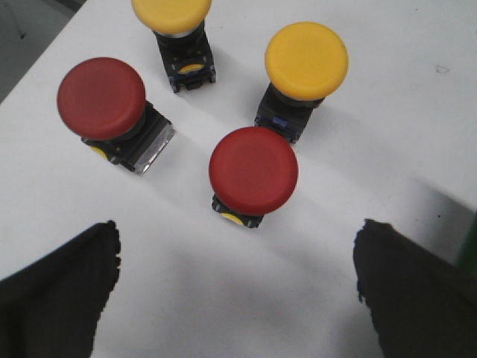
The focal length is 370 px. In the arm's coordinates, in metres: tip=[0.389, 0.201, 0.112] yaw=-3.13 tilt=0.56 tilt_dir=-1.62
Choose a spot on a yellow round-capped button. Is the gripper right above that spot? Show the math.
Yellow round-capped button: at (305, 59)
Spot straight below the gripper: (225, 254)
Error right in the picture ≈ 0.029 m
Error up in the picture ≈ 0.089 m
Picture right, in the arm's axes = (cos(yaw), sin(yaw)) = (cos(-3.13), sin(-3.13)) = (-1.000, -0.012)
Picture up, in the arm's axes = (-sin(yaw), cos(yaw)) = (0.012, -1.000)
Move = error right × picture right + error up × picture up = 0.029 × (-1.000, -0.012) + 0.089 × (0.012, -1.000) = (-0.028, -0.089) m
New position = tip + move = (0.389, 0.201) + (-0.028, -0.089) = (0.361, 0.112) m
Length of the move = √((-0.028)² + (-0.089)²) = 0.093 m
Lined up (within 0.02 m)? 0.093 ≥ 0.02, so no
